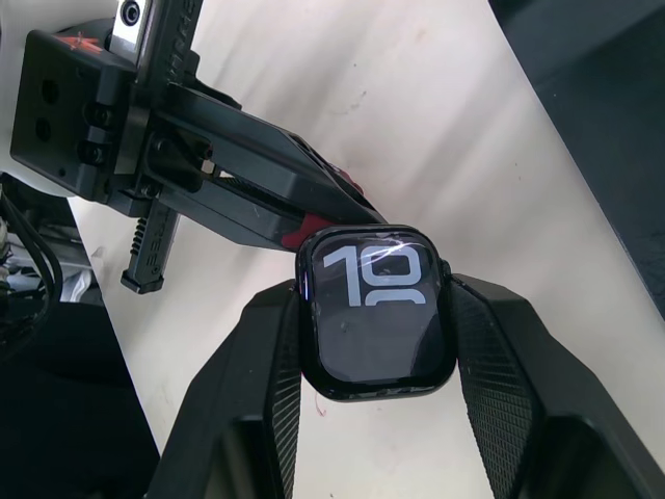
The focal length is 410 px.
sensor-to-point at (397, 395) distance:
0.089 m.
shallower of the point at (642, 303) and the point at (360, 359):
The point at (360, 359).
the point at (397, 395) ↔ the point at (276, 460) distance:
0.035 m.
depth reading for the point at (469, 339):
0.085 m.
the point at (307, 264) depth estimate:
0.095 m.
